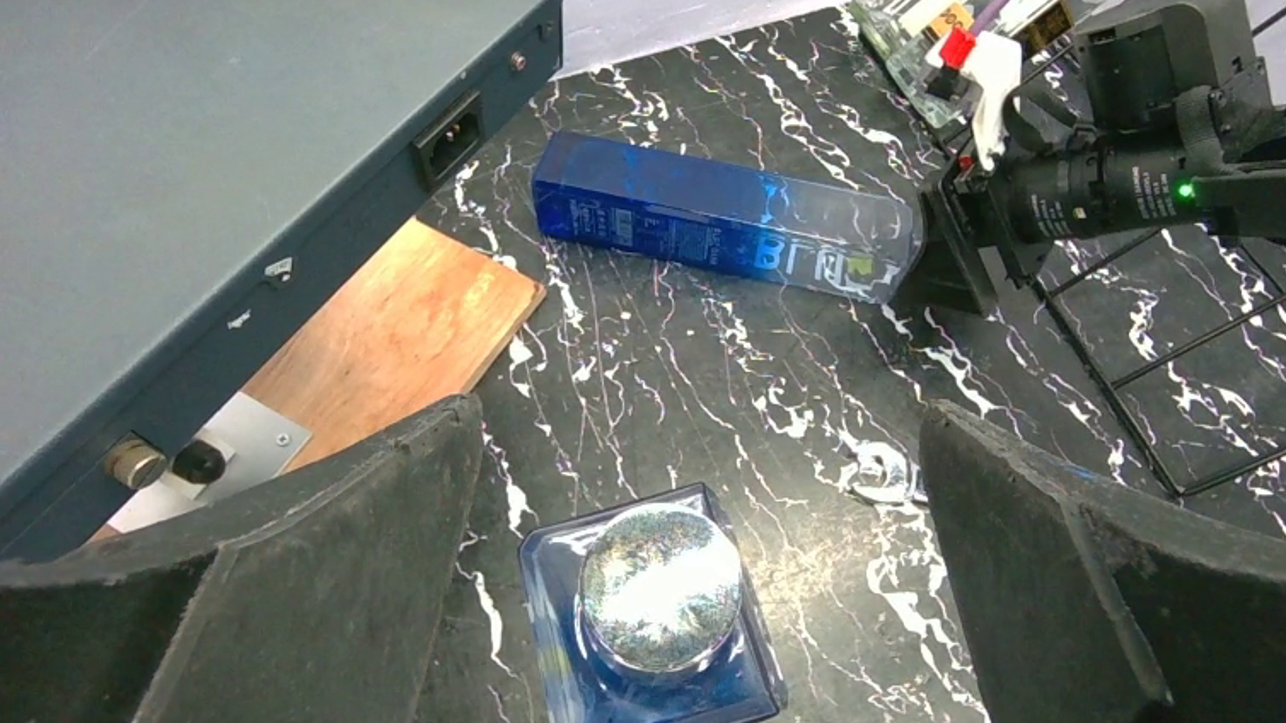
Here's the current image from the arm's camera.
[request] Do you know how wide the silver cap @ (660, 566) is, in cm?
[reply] 3.2 centimetres
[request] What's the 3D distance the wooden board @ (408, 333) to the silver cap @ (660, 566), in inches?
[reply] 16.1 inches
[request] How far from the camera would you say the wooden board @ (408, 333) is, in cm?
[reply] 50.6 centimetres
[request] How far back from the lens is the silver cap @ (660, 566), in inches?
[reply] 5.9 inches
